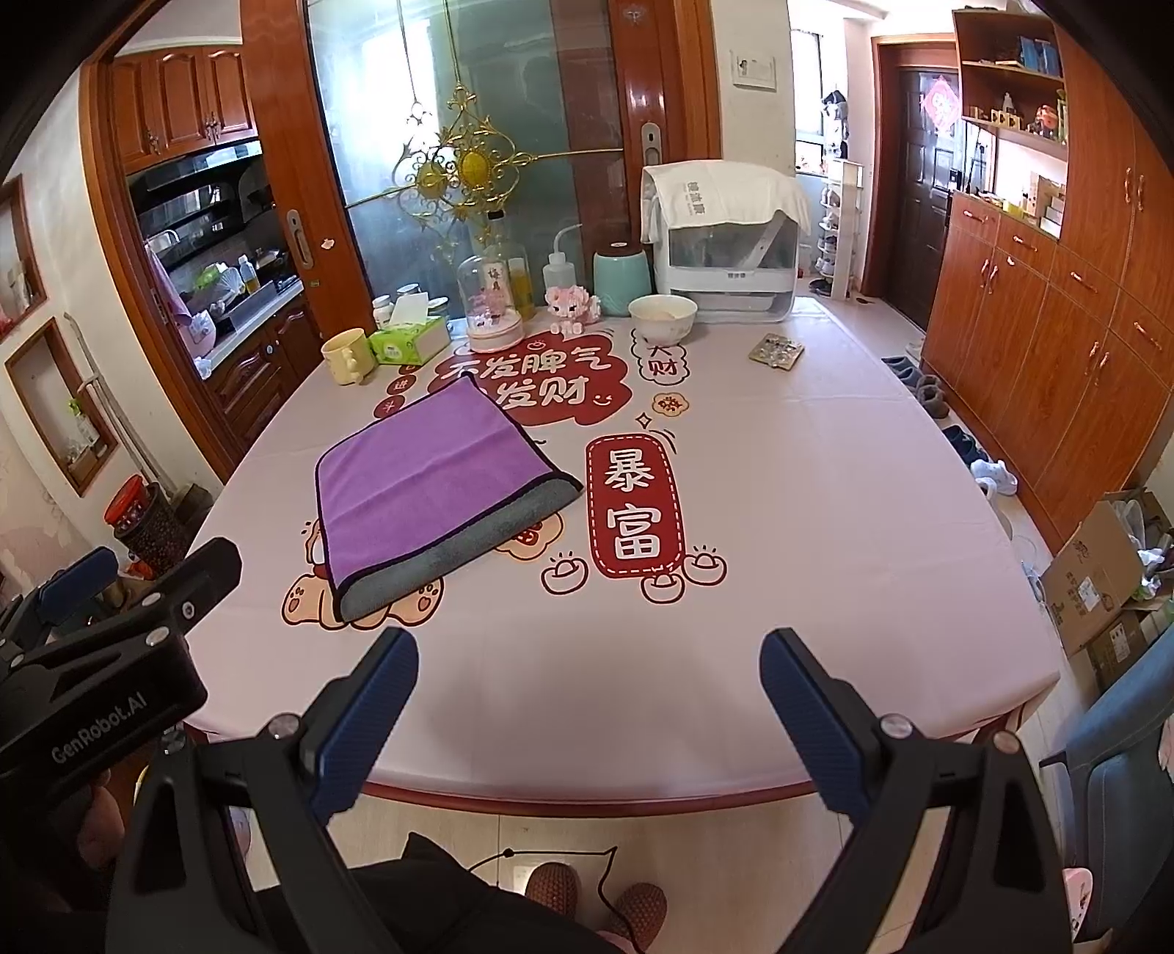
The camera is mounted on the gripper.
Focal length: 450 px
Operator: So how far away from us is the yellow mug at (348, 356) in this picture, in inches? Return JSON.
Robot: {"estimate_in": 27.6}
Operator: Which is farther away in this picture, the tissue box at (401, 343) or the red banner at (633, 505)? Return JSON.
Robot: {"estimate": "tissue box"}
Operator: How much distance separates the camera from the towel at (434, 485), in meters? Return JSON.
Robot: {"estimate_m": 0.523}
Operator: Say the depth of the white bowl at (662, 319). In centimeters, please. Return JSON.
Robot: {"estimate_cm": 65.6}
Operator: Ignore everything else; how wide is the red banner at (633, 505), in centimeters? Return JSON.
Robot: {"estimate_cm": 9.7}
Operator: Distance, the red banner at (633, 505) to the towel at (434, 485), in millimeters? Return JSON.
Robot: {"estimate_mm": 242}
